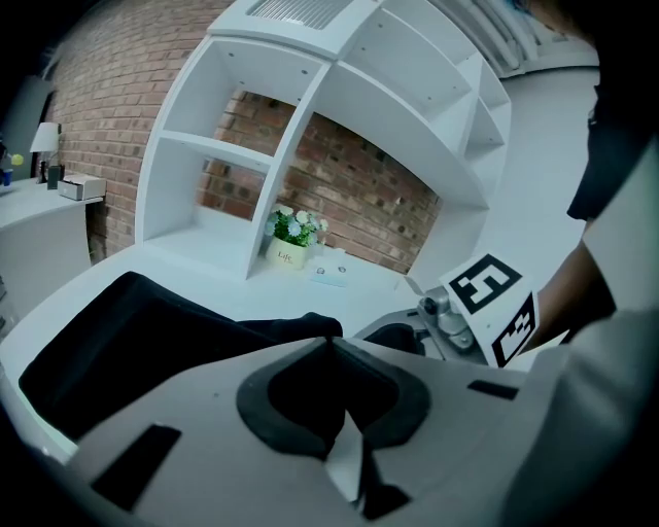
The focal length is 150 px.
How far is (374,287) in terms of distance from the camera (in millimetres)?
631

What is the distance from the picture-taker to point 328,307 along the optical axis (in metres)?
0.37

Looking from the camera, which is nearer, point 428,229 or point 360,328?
point 360,328

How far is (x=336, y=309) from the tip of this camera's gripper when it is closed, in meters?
0.28

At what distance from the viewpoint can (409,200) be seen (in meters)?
0.67

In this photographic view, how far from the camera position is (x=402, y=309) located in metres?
0.54

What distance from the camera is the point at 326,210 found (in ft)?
1.99

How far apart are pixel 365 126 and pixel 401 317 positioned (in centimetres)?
53.9

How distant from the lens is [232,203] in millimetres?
510

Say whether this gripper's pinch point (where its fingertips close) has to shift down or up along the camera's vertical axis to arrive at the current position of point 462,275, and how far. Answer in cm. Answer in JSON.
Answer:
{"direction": "up", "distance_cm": 4.0}

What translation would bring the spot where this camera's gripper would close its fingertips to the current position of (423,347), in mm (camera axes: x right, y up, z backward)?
(85, -30, -16)

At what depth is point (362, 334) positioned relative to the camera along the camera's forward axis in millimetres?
179

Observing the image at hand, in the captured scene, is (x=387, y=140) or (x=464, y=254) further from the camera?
(x=464, y=254)

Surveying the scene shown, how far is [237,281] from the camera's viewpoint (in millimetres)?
309

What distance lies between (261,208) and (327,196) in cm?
37.1

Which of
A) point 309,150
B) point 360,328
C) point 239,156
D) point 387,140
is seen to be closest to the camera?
point 239,156

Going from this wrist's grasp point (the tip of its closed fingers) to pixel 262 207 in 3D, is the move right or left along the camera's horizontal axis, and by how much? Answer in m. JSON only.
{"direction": "left", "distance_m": 0.132}

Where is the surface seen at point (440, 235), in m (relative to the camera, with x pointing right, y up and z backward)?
(0.526, 0.125, -0.632)

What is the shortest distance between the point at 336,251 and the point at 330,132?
0.46 meters

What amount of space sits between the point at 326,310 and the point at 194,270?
30.7 cm

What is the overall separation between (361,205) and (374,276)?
0.32 meters

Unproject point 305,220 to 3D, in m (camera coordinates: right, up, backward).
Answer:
(-0.063, 0.116, -0.429)

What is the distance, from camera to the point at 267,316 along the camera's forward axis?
0.27 m

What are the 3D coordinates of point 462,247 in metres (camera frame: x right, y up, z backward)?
(0.553, 0.058, -0.520)

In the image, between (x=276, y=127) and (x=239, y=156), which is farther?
(x=276, y=127)

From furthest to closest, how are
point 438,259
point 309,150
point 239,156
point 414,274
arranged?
point 414,274 > point 438,259 > point 309,150 > point 239,156

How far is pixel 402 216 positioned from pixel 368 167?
28.5 centimetres
